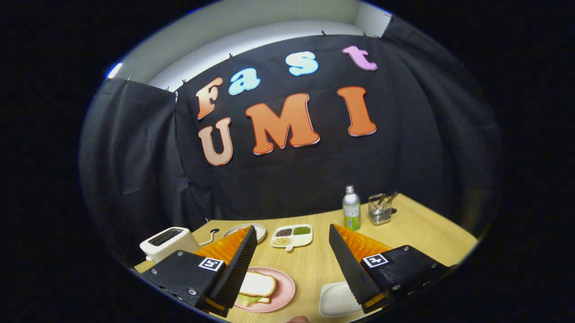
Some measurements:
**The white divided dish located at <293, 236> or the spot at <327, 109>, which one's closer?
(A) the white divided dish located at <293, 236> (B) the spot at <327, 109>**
A

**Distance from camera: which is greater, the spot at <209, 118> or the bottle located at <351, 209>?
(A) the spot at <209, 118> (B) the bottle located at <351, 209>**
A

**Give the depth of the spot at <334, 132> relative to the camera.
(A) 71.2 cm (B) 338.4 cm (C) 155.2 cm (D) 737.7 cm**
A

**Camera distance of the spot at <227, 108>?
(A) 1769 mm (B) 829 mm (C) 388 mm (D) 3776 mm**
B

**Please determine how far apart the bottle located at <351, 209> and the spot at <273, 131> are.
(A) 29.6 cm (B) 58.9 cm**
B

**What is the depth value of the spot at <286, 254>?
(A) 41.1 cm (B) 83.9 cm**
A

